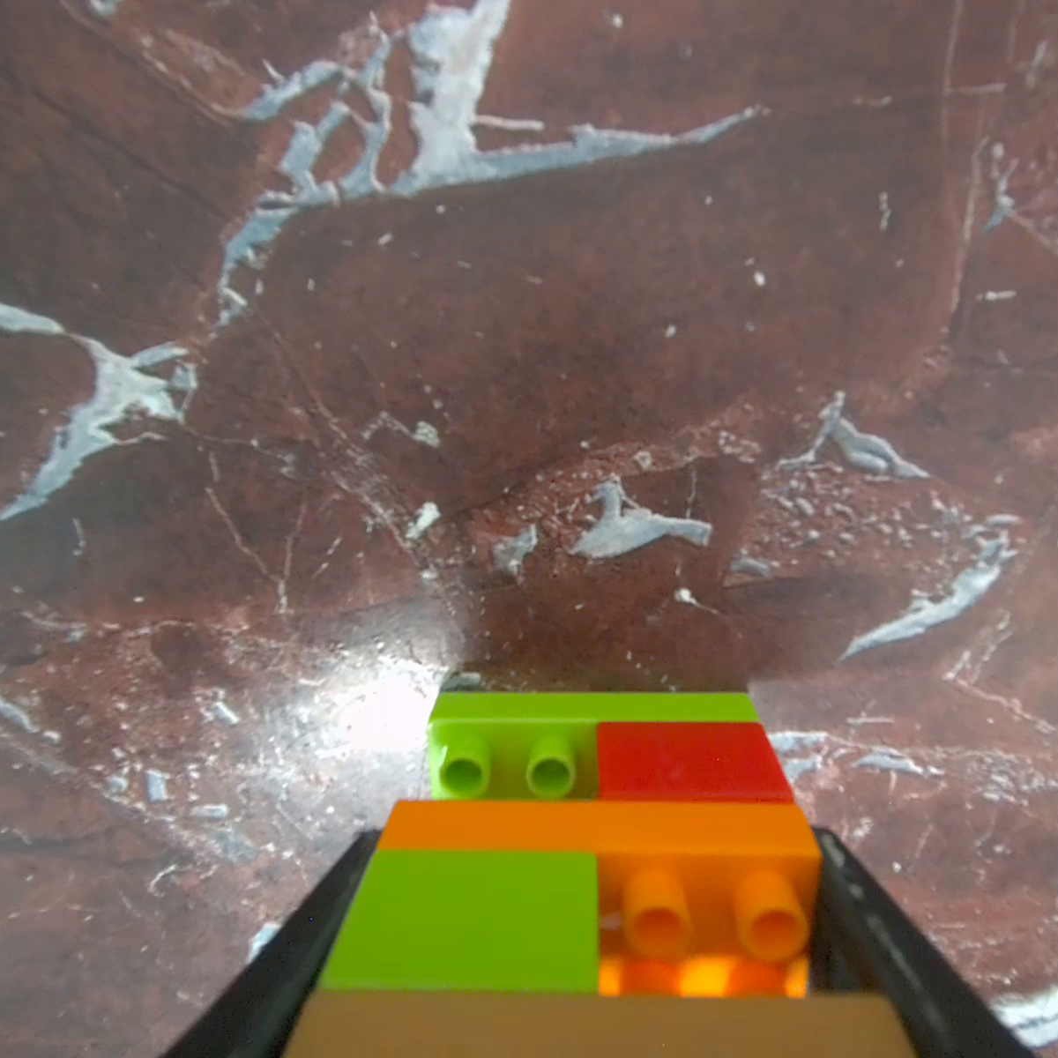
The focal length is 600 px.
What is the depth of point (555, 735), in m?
0.112
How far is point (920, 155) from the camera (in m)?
0.097
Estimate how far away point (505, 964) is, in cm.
7.1
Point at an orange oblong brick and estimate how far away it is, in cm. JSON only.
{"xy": [726, 861], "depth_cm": 8.5}
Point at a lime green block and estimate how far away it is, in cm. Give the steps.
Location: (456, 920)
Opposite edges: (345, 919), (598, 923)
Size in pixels = √((598 - 345)² + (923 - 919)²) = 253 px
True size ≈ 3.2 cm
Distance = focal length · true size / size in pixels = 600 · 3.2 / 253 = 7.6 cm
